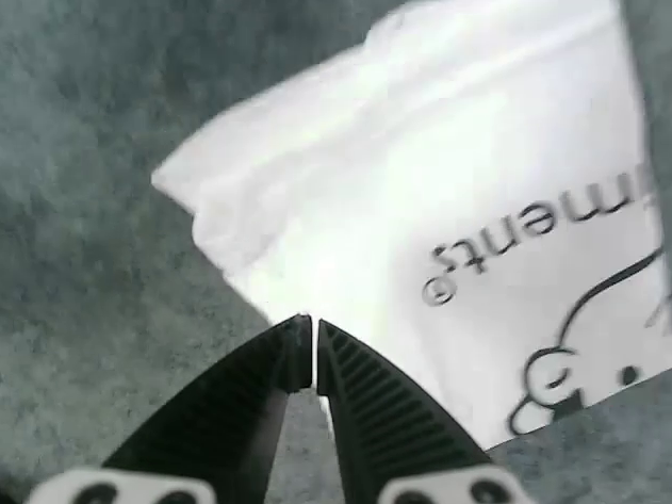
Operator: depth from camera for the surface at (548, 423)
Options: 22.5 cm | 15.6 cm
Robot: 22.5 cm
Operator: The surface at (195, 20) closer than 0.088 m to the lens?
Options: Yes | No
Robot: No
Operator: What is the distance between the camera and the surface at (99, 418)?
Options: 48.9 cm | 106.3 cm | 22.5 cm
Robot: 22.5 cm
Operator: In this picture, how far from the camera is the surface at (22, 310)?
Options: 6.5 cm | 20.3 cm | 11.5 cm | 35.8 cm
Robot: 20.3 cm
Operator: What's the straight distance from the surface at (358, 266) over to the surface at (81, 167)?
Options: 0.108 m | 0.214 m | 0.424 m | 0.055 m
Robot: 0.108 m
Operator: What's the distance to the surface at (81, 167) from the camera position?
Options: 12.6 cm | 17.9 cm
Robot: 17.9 cm
